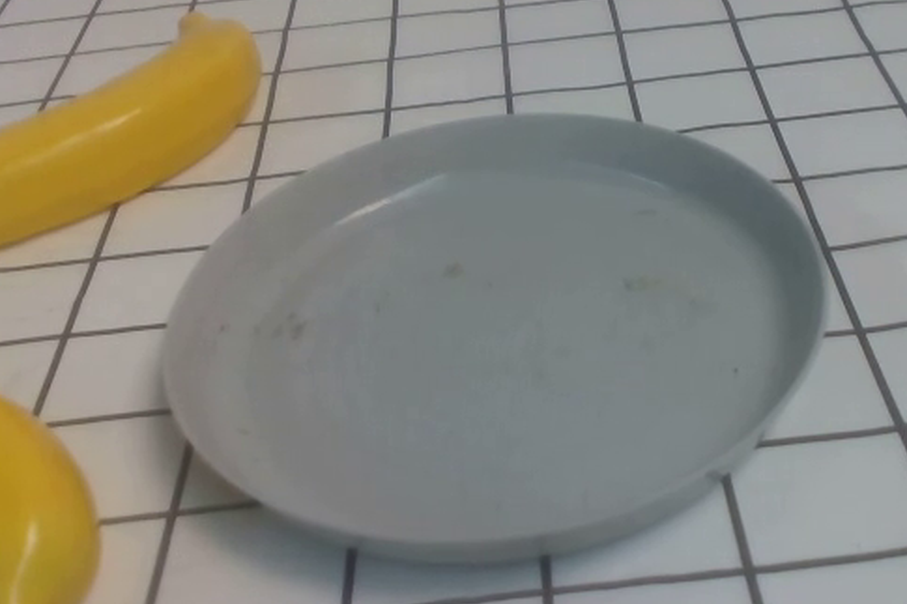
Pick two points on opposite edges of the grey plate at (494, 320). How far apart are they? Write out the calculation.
True size ≈ 18.0 cm
Edge pixels: (165, 339), (818, 339)
Size in pixels = 818 - 165 = 653 px
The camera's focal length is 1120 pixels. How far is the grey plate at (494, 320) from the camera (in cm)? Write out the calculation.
Distance from the camera = focal length × true size / size in pixels = 1120 × 18.0 / 653 = 30.9 cm
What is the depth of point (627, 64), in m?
0.449
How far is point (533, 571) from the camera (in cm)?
27.0
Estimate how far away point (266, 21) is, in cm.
50.0
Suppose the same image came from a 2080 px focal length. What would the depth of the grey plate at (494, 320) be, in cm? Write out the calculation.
Distance from the camera = focal length × true size / size in pixels = 2080 × 18.0 / 653 = 57.3 cm
